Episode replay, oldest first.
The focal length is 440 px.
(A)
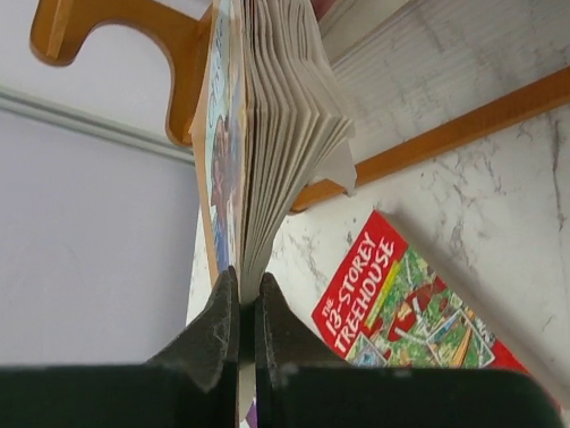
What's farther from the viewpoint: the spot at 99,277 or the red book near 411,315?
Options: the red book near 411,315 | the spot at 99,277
the spot at 99,277
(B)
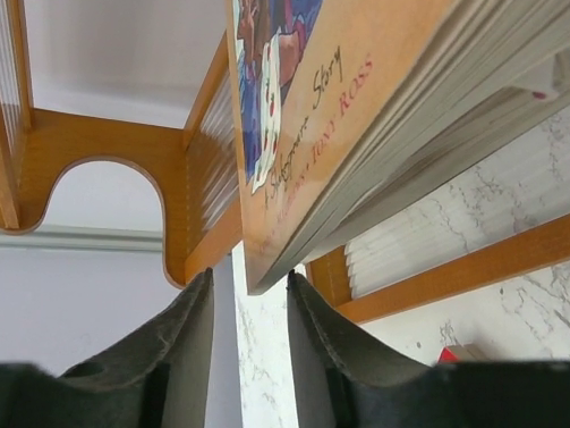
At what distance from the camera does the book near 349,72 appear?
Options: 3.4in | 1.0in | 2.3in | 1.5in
3.4in
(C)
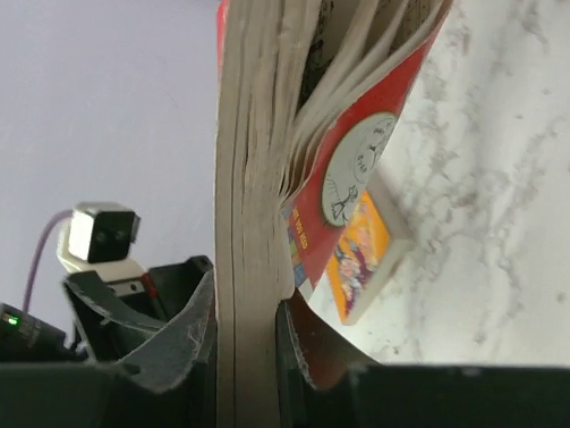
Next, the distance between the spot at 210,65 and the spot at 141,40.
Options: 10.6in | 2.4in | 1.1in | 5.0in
5.0in
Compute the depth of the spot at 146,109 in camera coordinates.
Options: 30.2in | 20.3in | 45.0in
30.2in
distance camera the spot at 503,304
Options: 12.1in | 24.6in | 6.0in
12.1in
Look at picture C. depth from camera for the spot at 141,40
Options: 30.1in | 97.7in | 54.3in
30.1in
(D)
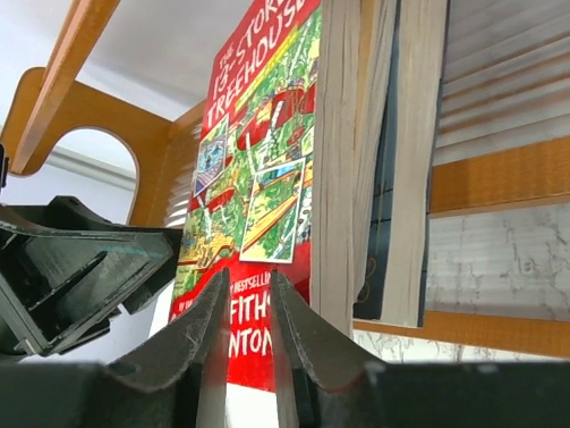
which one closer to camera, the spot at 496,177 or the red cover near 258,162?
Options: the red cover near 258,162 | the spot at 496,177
the spot at 496,177
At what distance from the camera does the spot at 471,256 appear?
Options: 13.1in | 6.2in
13.1in
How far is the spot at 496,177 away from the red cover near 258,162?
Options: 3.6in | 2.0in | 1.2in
3.6in
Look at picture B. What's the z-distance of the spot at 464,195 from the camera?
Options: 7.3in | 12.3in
12.3in
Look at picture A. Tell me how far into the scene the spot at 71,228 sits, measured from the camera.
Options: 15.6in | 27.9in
27.9in
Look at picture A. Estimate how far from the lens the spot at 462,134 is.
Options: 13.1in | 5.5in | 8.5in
13.1in
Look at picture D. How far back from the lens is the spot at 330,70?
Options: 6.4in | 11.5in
6.4in
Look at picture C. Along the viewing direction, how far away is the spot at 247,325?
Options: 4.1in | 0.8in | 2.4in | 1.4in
4.1in
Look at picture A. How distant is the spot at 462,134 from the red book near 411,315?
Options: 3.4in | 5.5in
5.5in
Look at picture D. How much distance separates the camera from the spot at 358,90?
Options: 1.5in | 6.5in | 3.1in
6.5in
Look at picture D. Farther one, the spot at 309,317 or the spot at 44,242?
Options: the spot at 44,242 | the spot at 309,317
the spot at 44,242
